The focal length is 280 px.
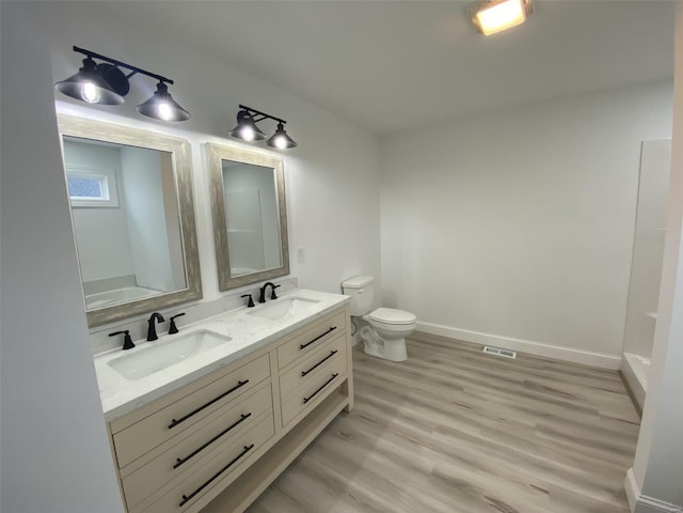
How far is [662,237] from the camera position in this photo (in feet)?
7.38

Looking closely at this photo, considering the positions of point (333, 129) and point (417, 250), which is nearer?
point (333, 129)

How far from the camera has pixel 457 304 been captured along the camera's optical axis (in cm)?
319

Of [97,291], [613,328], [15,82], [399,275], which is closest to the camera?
[15,82]

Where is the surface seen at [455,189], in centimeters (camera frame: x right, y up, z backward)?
(122, 71, -305)

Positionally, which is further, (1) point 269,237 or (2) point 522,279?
(2) point 522,279

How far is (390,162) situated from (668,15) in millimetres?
2240

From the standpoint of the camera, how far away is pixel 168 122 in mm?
1517

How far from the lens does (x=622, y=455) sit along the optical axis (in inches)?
65.4

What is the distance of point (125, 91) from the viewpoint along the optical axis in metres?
1.26

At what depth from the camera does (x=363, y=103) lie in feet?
8.01

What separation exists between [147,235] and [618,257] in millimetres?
3494

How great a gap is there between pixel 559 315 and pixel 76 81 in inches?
144

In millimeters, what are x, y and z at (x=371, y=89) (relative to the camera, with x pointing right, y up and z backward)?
(233, 1282, -2186)

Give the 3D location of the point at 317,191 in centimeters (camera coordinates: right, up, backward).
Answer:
(-21, 57, -253)

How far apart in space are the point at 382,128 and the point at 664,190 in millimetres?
2430

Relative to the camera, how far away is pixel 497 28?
1.49 m

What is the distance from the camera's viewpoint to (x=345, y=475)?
1615mm

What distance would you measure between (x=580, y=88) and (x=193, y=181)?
2.96 meters

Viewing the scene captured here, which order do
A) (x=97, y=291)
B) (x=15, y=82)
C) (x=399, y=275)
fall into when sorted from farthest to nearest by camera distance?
(x=399, y=275), (x=97, y=291), (x=15, y=82)

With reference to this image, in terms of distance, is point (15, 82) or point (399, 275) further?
point (399, 275)

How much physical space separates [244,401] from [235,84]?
6.09ft

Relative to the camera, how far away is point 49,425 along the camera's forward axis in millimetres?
537
